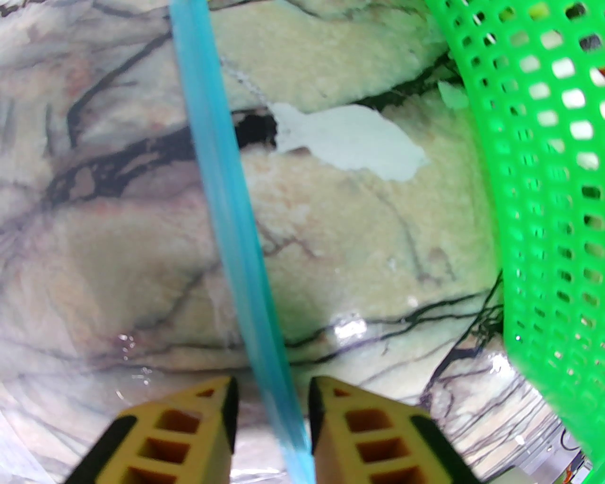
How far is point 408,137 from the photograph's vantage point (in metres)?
0.092

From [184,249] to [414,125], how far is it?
8.2 centimetres

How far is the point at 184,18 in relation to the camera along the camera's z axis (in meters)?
0.076

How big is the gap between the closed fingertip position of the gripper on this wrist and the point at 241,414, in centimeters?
1.8

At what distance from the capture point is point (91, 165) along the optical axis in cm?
7.9

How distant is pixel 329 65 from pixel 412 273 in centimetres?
7.2

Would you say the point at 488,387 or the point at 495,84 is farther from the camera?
the point at 488,387

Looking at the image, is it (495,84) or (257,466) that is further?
(257,466)

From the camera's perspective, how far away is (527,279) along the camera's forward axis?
3.15 inches

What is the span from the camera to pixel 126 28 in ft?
0.244

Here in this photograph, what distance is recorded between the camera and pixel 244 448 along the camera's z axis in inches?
3.81

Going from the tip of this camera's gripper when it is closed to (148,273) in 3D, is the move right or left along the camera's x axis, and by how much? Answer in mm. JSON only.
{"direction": "left", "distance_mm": 31}

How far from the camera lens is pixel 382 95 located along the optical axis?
0.089 meters

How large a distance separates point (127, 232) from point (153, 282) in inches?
0.64

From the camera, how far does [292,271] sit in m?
0.091

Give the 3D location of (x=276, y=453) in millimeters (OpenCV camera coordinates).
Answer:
(0, 85, 99)

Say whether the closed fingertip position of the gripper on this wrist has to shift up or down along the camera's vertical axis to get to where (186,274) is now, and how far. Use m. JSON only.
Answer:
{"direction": "up", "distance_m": 0.034}

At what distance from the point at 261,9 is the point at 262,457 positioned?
0.520 feet

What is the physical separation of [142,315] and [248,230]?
0.134 ft

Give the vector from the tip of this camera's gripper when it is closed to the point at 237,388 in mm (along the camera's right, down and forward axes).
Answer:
(-7, 4, 1)

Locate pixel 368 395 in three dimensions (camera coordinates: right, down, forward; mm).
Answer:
(25, 43, 73)

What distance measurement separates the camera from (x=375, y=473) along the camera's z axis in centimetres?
4.6

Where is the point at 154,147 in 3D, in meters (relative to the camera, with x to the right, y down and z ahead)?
(-0.033, -0.024, 0.081)

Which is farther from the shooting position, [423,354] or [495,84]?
[423,354]

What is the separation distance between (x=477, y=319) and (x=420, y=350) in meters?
0.031
